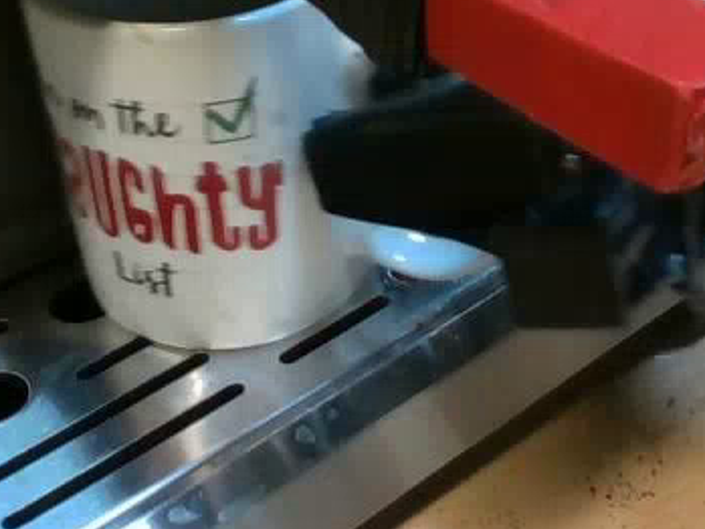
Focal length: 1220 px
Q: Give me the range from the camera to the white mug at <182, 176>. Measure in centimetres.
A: Close to 27.8 centimeters.
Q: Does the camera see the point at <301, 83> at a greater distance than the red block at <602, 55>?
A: Yes.
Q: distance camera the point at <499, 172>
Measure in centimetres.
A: 23.9 centimeters.
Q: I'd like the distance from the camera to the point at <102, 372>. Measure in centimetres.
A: 30.4 centimeters or so.
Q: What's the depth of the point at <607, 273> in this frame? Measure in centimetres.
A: 21.2 centimeters.
